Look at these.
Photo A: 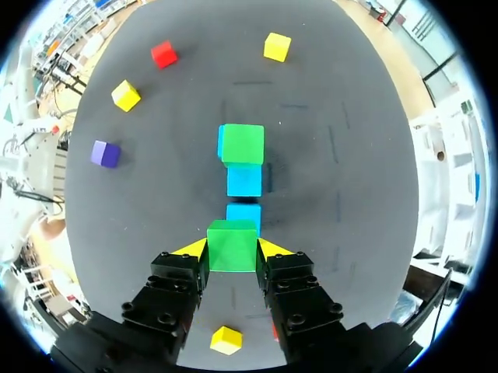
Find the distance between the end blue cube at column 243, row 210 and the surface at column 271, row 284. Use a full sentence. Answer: The 3D distance between the end blue cube at column 243, row 210 and the surface at column 271, row 284 comes to 8 cm.
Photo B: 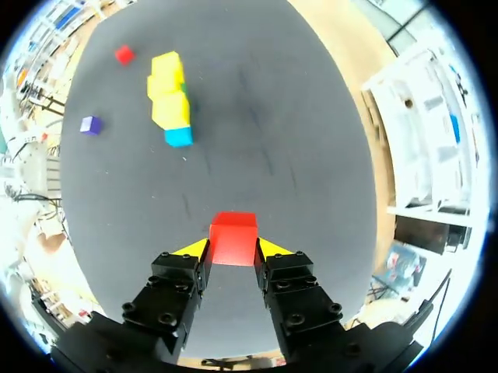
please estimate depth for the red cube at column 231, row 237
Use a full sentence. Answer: The photo places the red cube at column 231, row 237 at a depth of 10 cm.
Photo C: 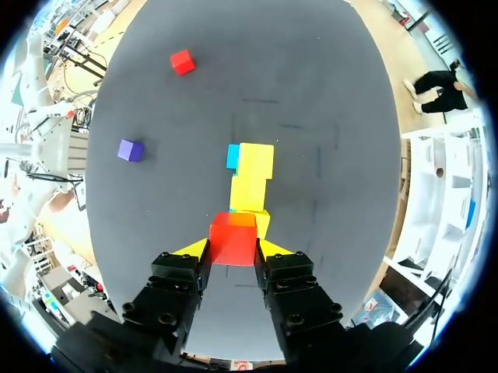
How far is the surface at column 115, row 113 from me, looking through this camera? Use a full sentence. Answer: Relative to the camera, the surface at column 115, row 113 sits at a depth of 24 cm.
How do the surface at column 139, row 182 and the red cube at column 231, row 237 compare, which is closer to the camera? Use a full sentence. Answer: Of the surface at column 139, row 182 and the red cube at column 231, row 237, the shallower in depth is the red cube at column 231, row 237.
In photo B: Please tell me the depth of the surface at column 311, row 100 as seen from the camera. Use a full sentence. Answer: The camera is separated from the surface at column 311, row 100 by 24 cm.
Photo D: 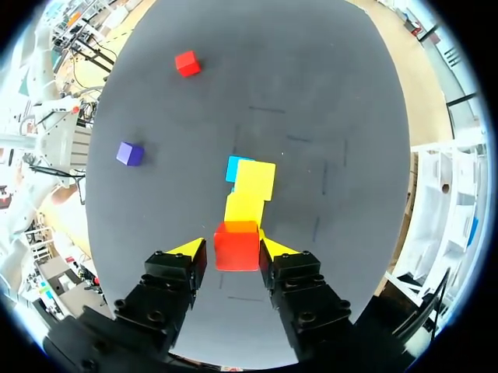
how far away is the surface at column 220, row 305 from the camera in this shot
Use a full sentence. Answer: The surface at column 220, row 305 lies at roughly 23 cm from the camera.
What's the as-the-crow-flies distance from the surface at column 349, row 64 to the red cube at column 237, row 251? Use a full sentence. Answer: The distance of the surface at column 349, row 64 from the red cube at column 237, row 251 is about 34 cm.
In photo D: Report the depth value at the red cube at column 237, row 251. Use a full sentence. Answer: Seen from the camera, the red cube at column 237, row 251 lies at a depth of 9 cm.
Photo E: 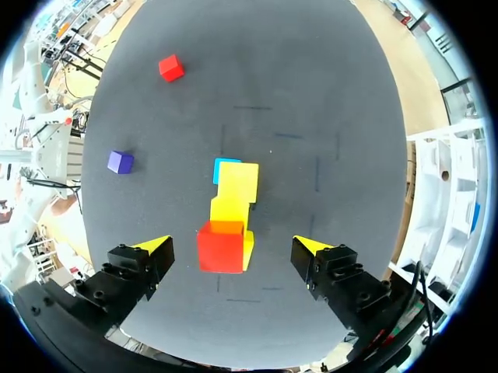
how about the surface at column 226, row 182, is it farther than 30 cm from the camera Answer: No
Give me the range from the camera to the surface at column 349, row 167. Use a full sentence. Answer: The camera's distance to the surface at column 349, row 167 comes out to 20 cm.
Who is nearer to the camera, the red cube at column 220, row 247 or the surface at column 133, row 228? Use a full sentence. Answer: Between the surface at column 133, row 228 and the red cube at column 220, row 247, the nearer to the camera turns out to be the red cube at column 220, row 247.
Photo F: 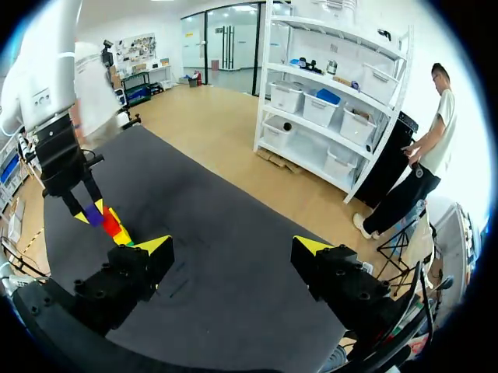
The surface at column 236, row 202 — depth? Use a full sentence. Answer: From where the picture was taken, the surface at column 236, row 202 is about 44 cm away.
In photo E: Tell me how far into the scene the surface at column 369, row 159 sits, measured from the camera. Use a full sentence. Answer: By my estimate, the surface at column 369, row 159 is 19 cm from the camera.
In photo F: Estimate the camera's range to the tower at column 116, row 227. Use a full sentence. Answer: The range from the camera to the tower at column 116, row 227 is 25 cm.
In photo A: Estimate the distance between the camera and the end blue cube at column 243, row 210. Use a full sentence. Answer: Measured from the camera, the end blue cube at column 243, row 210 is 14 cm away.
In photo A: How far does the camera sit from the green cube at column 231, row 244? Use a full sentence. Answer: By my estimate, the green cube at column 231, row 244 is 9 cm from the camera.
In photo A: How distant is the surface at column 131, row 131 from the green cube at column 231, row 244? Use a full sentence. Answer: The green cube at column 231, row 244 and the surface at column 131, row 131 sit about 20 cm from each other.
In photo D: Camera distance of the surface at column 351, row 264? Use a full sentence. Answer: The surface at column 351, row 264 sits 21 cm from the camera.
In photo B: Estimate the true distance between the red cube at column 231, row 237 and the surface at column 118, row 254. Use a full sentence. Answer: A string stretched from the red cube at column 231, row 237 to the surface at column 118, row 254 would measure 27 cm.
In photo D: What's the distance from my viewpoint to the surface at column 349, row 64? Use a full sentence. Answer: The distance between the lens and the surface at column 349, row 64 is 19 cm.
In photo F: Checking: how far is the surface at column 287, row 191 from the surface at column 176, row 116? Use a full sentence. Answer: Going straight from the surface at column 287, row 191 to the surface at column 176, row 116 covers 200 cm.
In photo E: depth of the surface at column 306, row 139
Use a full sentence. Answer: From where the picture was taken, the surface at column 306, row 139 is about 20 cm away.
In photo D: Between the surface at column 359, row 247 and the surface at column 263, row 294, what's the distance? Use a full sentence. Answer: As the crow flies, the surface at column 359, row 247 to the surface at column 263, row 294 is 18 cm.
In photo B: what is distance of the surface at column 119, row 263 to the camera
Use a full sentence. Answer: By my estimate, the surface at column 119, row 263 is 22 cm from the camera.
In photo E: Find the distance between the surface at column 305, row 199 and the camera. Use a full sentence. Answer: The distance between the lens and the surface at column 305, row 199 is 21 cm.
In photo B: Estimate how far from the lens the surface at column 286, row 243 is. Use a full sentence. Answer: Looking through the camera, the surface at column 286, row 243 is about 23 cm away.
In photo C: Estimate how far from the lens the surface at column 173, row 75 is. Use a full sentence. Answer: The camera sees the surface at column 173, row 75 at a depth of 23 cm.
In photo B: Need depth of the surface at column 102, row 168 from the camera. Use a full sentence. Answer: The camera is separated from the surface at column 102, row 168 by 22 cm.
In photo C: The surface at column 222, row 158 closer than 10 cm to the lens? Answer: No
